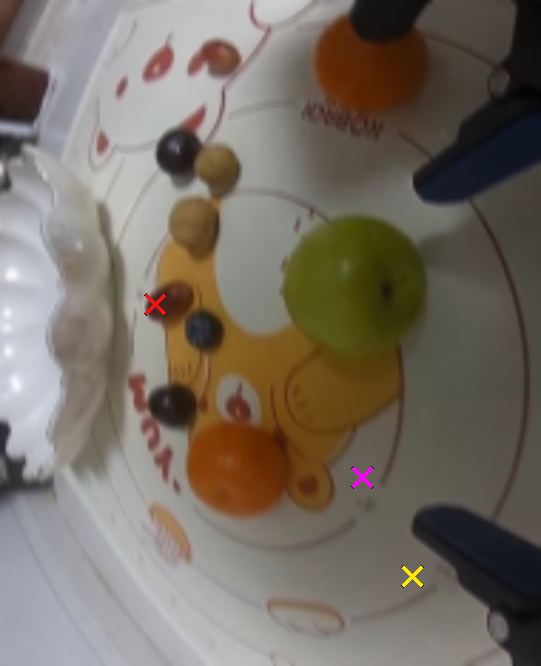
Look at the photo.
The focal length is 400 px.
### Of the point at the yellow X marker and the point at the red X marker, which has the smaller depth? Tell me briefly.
The point at the yellow X marker is closer.

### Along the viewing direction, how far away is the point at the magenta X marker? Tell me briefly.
Approximately 6.5 inches.

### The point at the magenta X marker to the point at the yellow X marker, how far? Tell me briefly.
That's roughly 2.1 inches.

